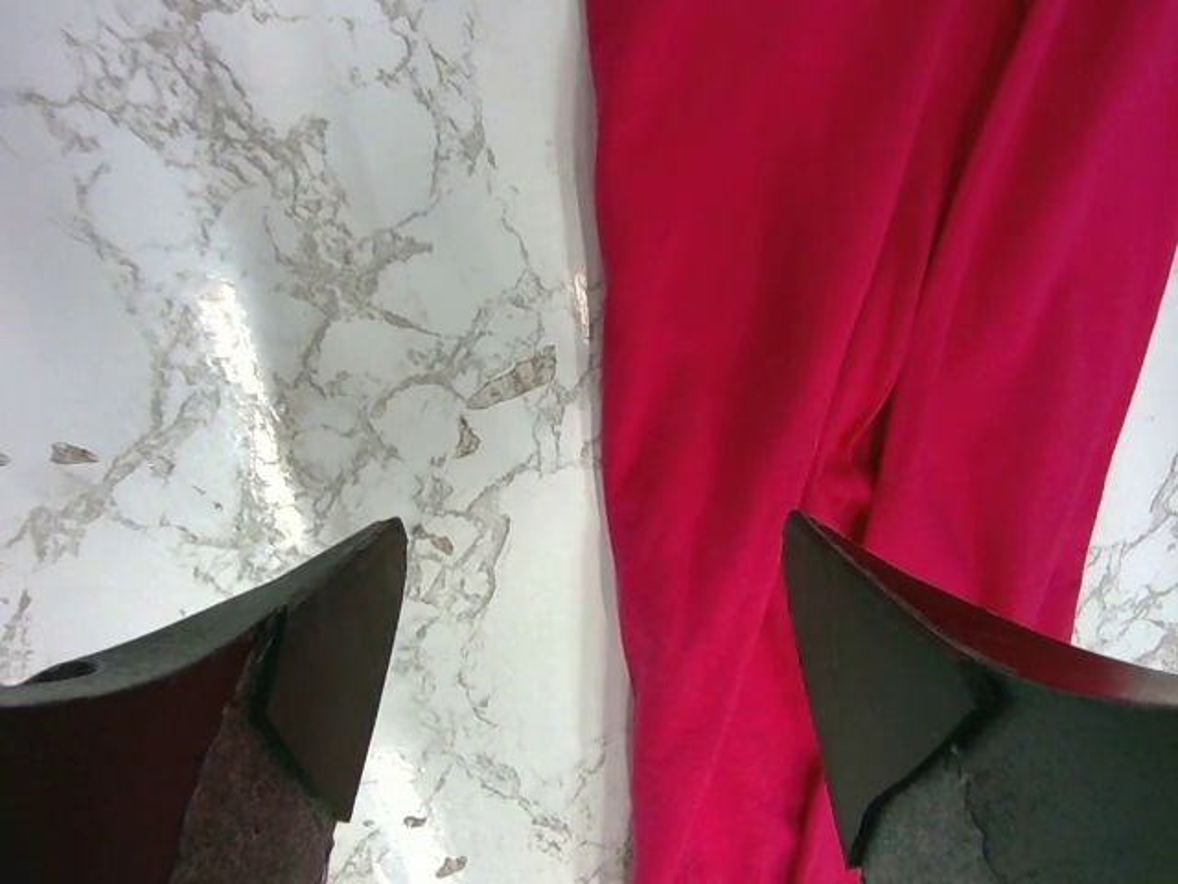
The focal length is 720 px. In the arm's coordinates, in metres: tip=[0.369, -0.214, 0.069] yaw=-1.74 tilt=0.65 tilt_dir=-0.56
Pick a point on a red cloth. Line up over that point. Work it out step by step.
Red cloth: pixel (889, 216)
Going straight down, the gripper lands at: (536, 457)
Gap right in the image ≈ 0.091 m
Gap up in the image ≈ 0.064 m
Image right, in the arm's axes = (cos(yaw), sin(yaw)) = (cos(-1.74), sin(-1.74)) = (-0.168, -0.986)
Image up, in the arm's axes = (-sin(yaw), cos(yaw)) = (0.986, -0.168)
Move = gap right × image right + gap up × image up = 0.091 × (-0.168, -0.986) + 0.064 × (0.986, -0.168) = (0.048, -0.100) m
Goal = tip + move = (0.369, -0.214) + (0.048, -0.100) = (0.417, -0.314) m
Length of the move = √(0.048² + (-0.100)²) = 0.111 m
Lined up to begin with (within 0.02 m)? 0.111 ≥ 0.02, so no
